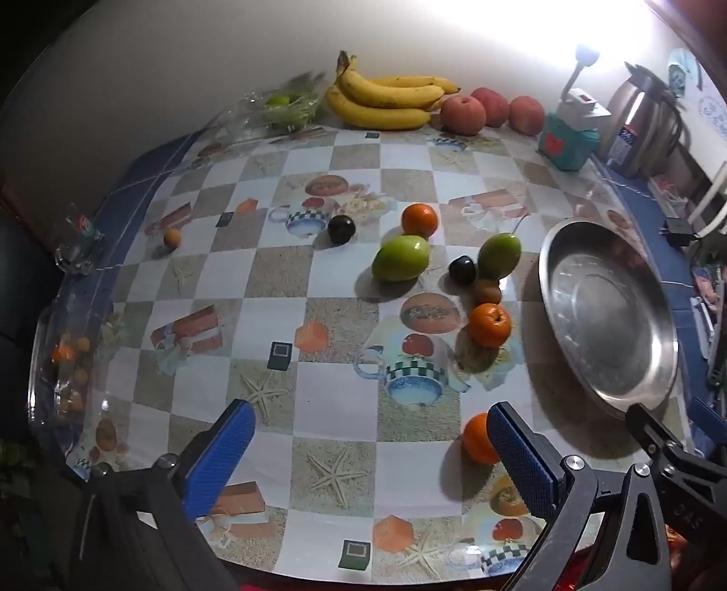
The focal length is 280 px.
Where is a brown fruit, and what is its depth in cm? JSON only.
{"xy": [485, 290], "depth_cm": 22.7}
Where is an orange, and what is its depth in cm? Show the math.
Pixel: (420, 220)
Edge pixels: (401, 215), (438, 224)
Apparent size = √((438 − 401)² + (224 − 215)²) = 38 px
Actual size ≈ 3.6 cm
Depth = focal length × actual size / apparent size = 280 × 3.6 / 38 = 26.5 cm
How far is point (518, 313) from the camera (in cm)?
23.8
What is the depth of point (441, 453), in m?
0.19
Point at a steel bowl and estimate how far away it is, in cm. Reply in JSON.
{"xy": [607, 306], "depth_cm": 23.5}
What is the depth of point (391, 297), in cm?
25.0
